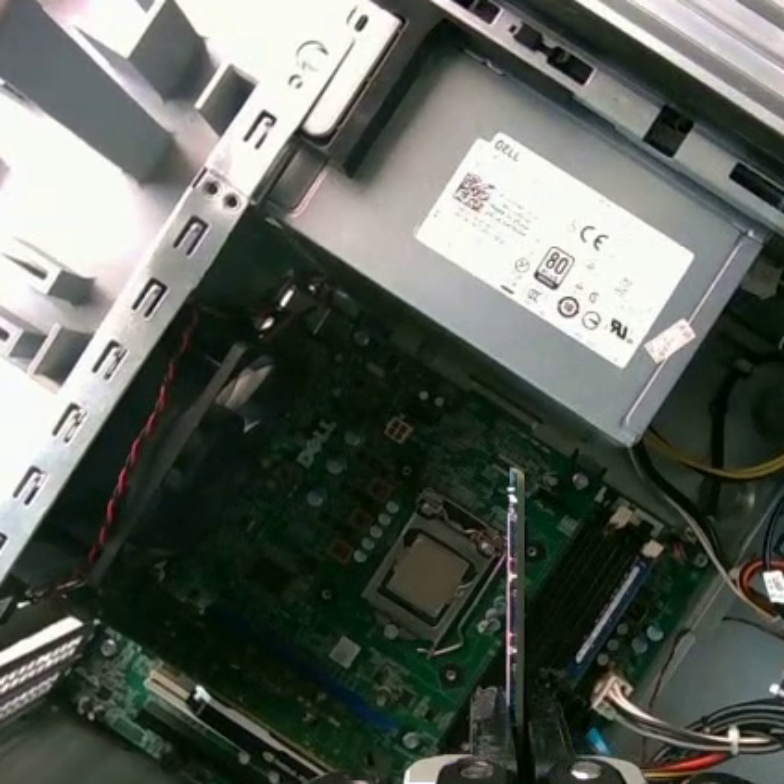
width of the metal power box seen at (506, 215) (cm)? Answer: About 7.9 centimetres.
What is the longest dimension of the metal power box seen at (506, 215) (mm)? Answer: Roughly 118 millimetres at its longest.
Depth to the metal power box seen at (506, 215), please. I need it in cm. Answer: Depth: 23.0 centimetres.
